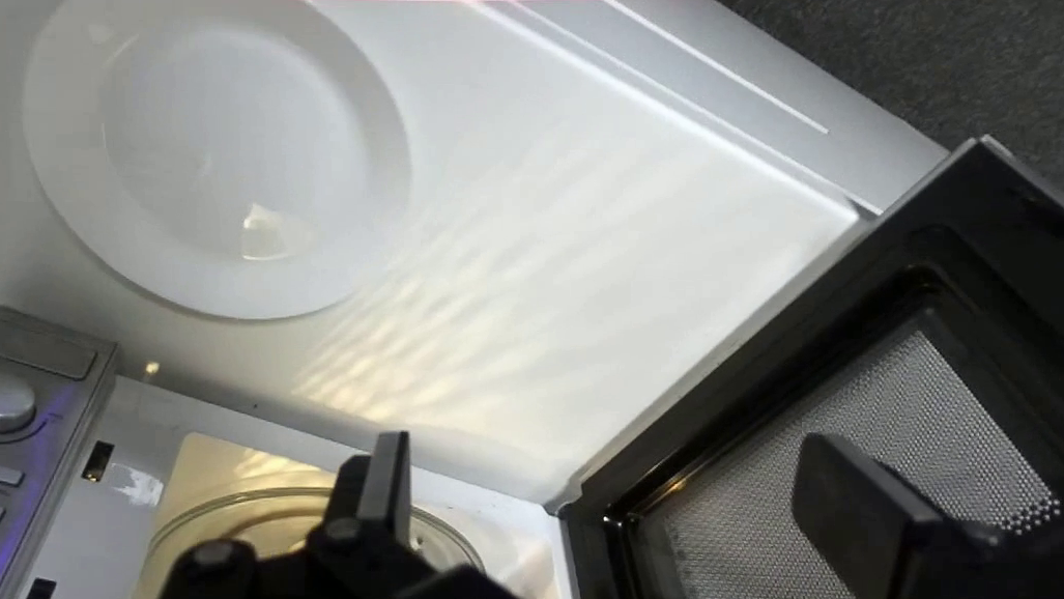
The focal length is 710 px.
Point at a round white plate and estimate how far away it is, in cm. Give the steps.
Pixel: (219, 152)
Edge pixels: (31, 159), (407, 159)
Apparent size = 407 - 31 = 376 px
Real size ≈ 18.6 cm
Depth = focal length · real size / apparent size = 710 · 18.6 / 376 = 35.1 cm
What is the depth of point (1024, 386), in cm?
32.1
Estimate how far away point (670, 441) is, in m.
0.484
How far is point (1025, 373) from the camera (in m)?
0.320
